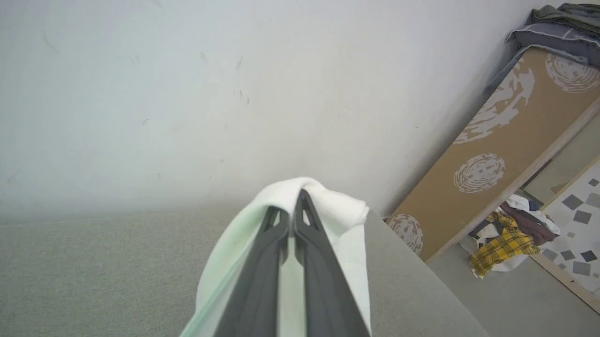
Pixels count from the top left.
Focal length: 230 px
Query: How far back from the lens is the wall @ (x=187, y=94) (cm)? A rough figure will do.
Result: 41 cm
Query: Roughly how far is the wall @ (x=187, y=94) from the spot at pixel (x=474, y=211) in the actual scene (cm)? A rough figure will do.
Result: 110 cm
Query: How much distance separates the camera from the spot at pixel (x=110, y=233) (cm)? A rough figure will do.
Result: 33 cm
Query: For the log: distance between the spot at pixel (x=492, y=148) and the spot at pixel (x=110, y=233) (cm)? A rough figure will do.
Result: 115 cm
Query: Report the depth difference of the spot at pixel (x=474, y=211) with respect to the spot at pixel (x=122, y=178). Use cm. A rough figure will do.
Result: 47 cm
Query: If I'm looking through this camera, how far away is the spot at pixel (x=108, y=74) (cm)? A rough figure will do.
Result: 34 cm
